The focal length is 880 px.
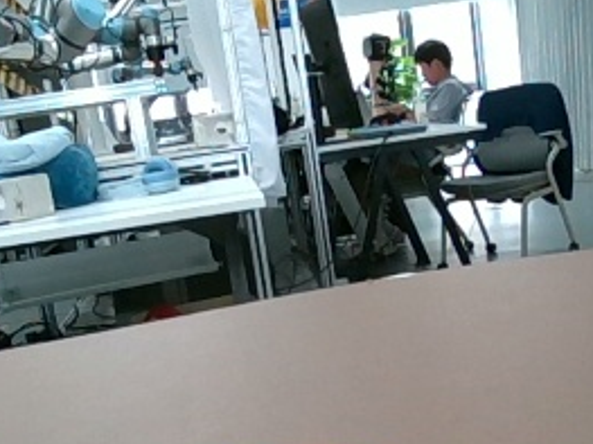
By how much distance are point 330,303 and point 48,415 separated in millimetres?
211

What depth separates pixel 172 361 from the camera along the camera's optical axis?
1.630ft

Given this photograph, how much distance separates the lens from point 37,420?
0.430 meters

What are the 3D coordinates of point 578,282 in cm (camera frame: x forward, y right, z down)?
(53.7, 17.6, 3.8)

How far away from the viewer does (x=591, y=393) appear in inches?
13.98

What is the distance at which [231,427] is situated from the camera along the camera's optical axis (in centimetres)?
37.9

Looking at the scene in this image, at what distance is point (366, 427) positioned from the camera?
355mm

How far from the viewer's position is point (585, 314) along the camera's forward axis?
1.537 feet

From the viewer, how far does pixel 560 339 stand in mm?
434

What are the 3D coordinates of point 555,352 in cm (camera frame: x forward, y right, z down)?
(41.1, 12.5, 6.3)

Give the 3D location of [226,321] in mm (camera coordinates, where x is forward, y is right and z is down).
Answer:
(570, -45, 66)

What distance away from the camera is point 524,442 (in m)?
0.316

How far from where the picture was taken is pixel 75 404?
1.463 feet
